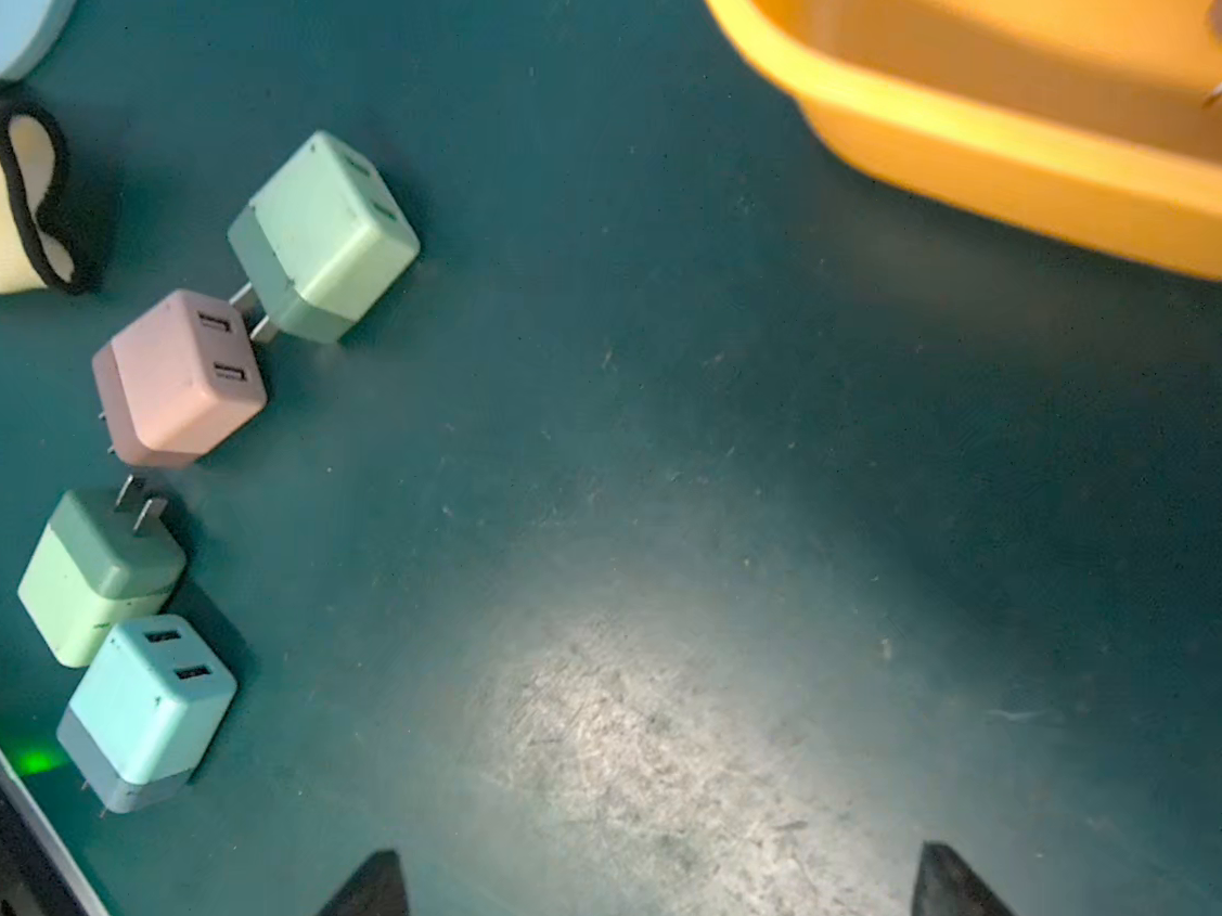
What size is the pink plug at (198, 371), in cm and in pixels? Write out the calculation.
Real size ≈ 5.2 cm
Opposite edges: (101, 402), (253, 355)
Size in the image = √((253 − 101)² + (402 − 355)²) = 159 px
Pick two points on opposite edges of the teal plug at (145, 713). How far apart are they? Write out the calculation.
Real size ≈ 4.7 cm
Opposite edges: (83, 678), (207, 748)
Size in the image = √((207 − 83)² + (748 − 678)²) = 142 px
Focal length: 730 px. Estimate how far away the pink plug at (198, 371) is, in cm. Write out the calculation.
Depth = focal length × real size / size in the image = 730 × 5.2 / 159 = 23.9 cm
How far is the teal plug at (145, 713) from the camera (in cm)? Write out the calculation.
Depth = focal length × real size / size in the image = 730 × 4.7 / 142 = 24.2 cm
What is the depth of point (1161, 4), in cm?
16.5
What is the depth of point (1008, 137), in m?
0.117
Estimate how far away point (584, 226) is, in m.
0.216
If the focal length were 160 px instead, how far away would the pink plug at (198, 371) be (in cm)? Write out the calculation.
Depth = focal length × real size / size in the image = 160 × 5.2 / 159 = 5.2 cm
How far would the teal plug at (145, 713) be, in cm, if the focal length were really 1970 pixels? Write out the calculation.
Depth = focal length × real size / size in the image = 1970 × 4.7 / 142 = 65.2 cm
